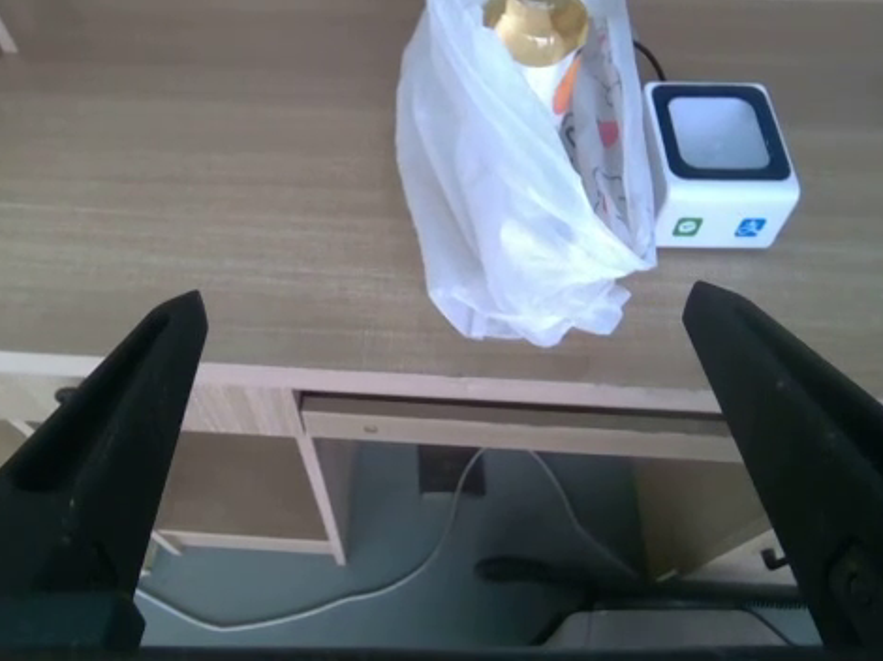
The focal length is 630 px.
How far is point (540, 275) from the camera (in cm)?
32.4
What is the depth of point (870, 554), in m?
0.078
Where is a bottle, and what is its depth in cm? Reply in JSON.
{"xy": [538, 15], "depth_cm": 35.1}
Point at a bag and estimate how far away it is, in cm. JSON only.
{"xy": [532, 237], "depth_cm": 31.8}
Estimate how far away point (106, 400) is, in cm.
9.6
